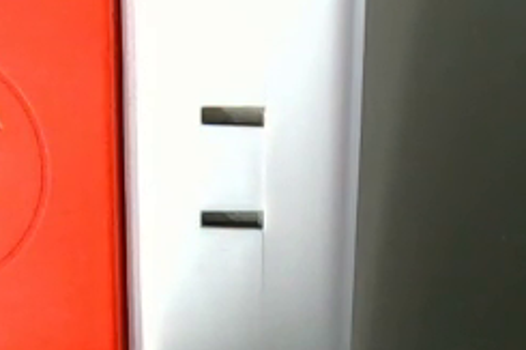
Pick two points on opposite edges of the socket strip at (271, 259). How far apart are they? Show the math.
Real size ~ 2.9 cm
Edge pixels: (129, 259), (353, 259)
Apparent size = 353 - 129 = 224 px
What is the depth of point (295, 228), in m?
0.106
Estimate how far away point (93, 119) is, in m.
0.104
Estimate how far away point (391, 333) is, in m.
0.193
